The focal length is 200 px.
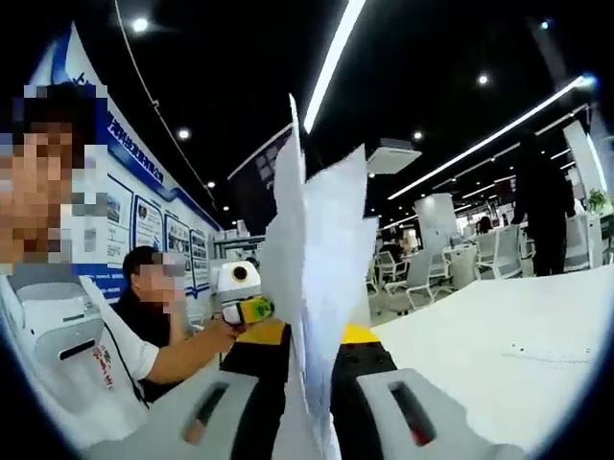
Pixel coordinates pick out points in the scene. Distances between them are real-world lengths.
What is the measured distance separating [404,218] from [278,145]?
5.36 metres

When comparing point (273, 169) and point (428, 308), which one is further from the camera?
point (273, 169)

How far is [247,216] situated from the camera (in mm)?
1083

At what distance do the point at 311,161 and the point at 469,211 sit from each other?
6649mm

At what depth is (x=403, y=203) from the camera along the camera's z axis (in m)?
5.45

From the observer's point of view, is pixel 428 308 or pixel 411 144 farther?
pixel 411 144

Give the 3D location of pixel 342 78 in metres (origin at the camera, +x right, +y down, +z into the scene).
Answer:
(0.410, -1.832, 1.854)

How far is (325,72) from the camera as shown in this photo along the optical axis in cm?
138.3

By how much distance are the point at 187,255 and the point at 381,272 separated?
3.21 metres

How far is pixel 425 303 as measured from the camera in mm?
1760

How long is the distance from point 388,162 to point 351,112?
3.839 ft

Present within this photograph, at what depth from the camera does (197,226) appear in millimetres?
3680

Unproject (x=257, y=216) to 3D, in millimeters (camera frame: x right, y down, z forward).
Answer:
(-260, -86, 1034)

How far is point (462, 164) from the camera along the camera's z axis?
397.9 cm

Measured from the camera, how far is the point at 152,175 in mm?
1874

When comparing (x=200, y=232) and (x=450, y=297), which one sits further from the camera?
(x=200, y=232)

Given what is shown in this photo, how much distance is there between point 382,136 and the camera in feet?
9.98
